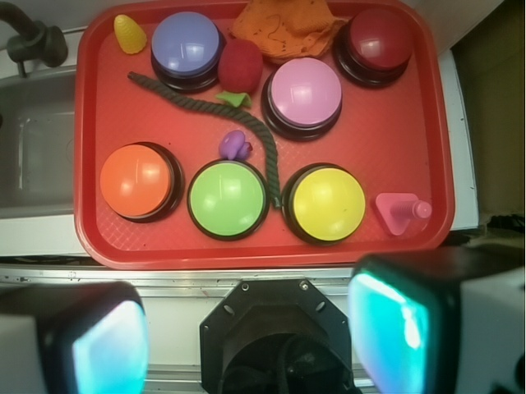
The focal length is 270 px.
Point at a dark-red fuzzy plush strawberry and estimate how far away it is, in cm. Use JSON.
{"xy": [239, 64], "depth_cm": 25.9}
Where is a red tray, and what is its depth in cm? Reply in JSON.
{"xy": [90, 123], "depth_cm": 29.2}
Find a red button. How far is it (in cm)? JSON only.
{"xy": [380, 38], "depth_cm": 26.6}
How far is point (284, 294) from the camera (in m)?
0.271
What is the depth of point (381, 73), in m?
0.276
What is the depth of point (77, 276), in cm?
28.4
